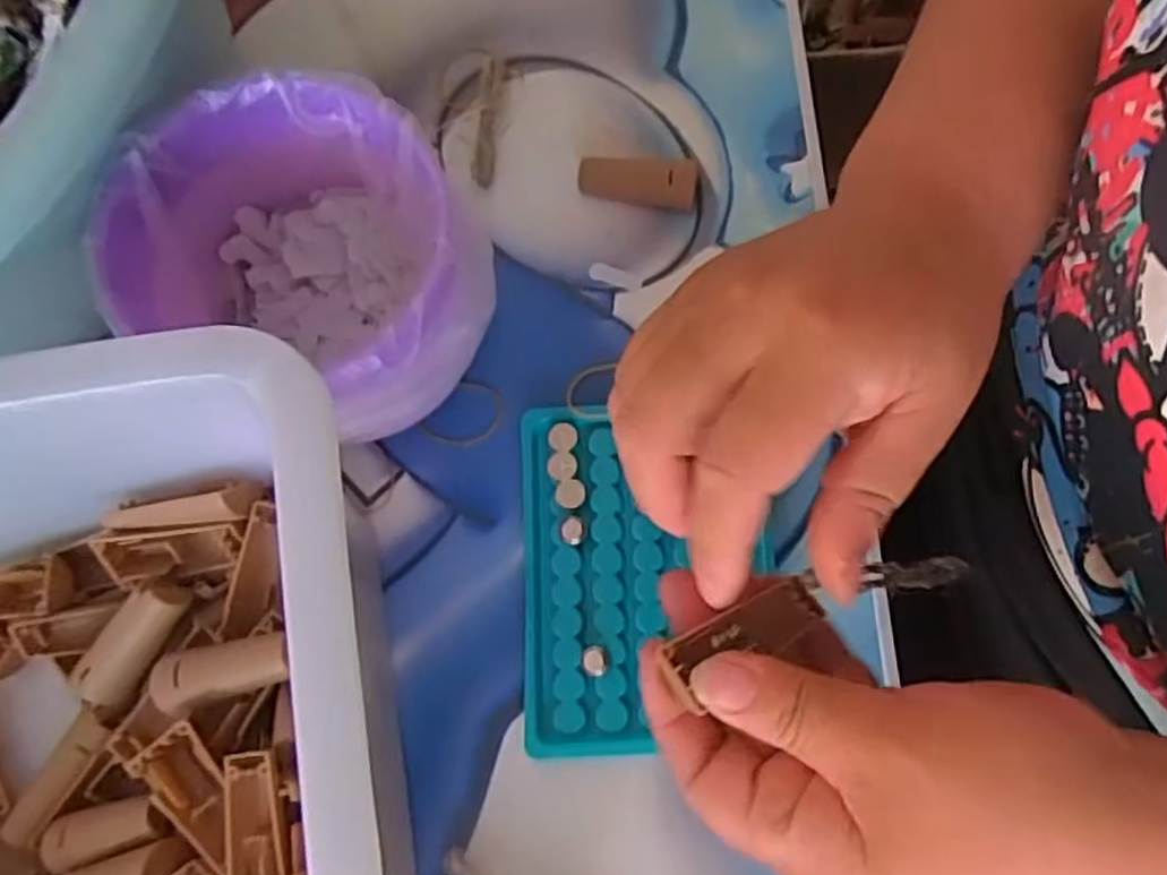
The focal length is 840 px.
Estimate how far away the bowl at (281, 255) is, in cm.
30.3
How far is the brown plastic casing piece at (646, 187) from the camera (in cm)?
35.6
